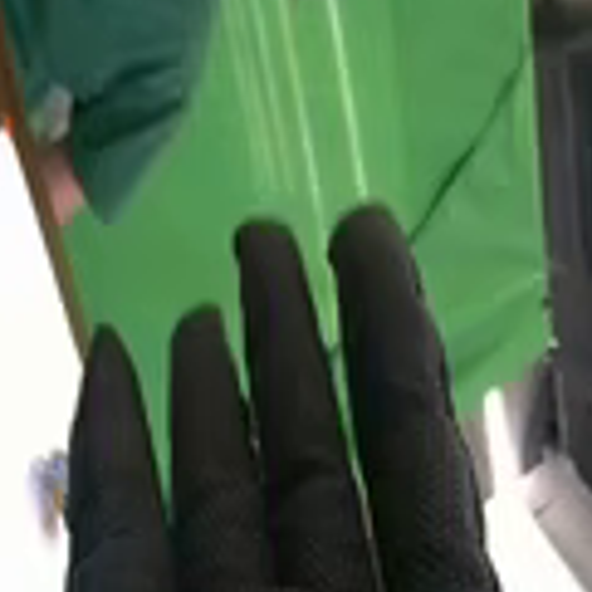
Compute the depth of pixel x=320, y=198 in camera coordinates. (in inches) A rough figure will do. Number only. 48
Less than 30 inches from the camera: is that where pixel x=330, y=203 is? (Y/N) N
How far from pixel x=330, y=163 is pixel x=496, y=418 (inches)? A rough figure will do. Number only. 57
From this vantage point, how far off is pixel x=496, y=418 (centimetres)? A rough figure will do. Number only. 234
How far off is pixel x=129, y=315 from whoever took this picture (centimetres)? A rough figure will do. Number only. 114
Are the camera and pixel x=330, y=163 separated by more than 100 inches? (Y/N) N
